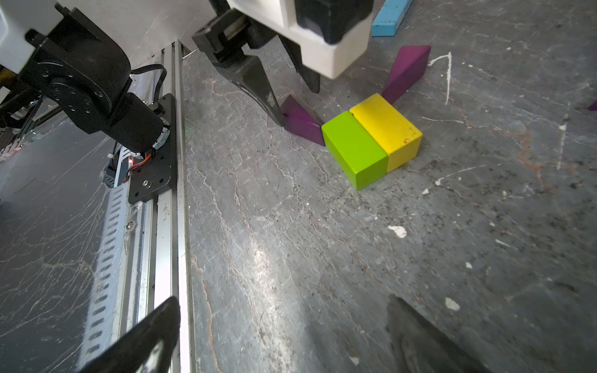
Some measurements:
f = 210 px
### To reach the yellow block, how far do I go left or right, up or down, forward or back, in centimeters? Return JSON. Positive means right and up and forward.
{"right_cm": 8.1, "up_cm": 5.3, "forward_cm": 11.5}

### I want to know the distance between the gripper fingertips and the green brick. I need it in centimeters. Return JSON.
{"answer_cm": 11.8}

